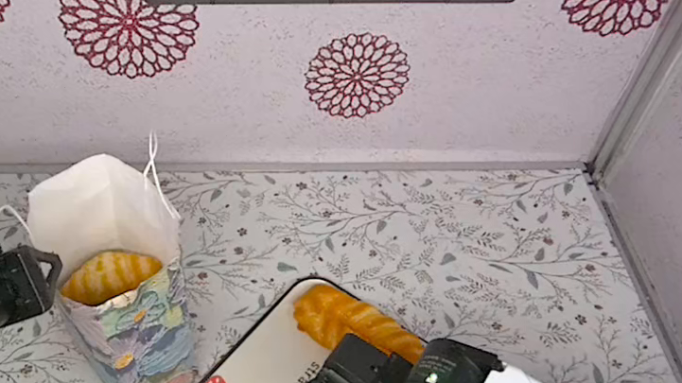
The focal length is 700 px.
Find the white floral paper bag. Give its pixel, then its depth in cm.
(118, 255), 94.5 cm
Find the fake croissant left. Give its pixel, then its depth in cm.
(103, 272), 93.4 cm
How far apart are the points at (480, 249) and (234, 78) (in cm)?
48.8
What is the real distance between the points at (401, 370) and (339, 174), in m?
0.656
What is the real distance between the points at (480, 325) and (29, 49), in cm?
80.7
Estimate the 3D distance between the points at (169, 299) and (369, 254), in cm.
42.3
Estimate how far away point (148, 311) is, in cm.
80.3
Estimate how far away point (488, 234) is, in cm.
115.0
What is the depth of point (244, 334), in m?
1.017
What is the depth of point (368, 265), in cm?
111.1
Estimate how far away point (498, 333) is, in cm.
103.6
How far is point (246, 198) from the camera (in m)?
1.208
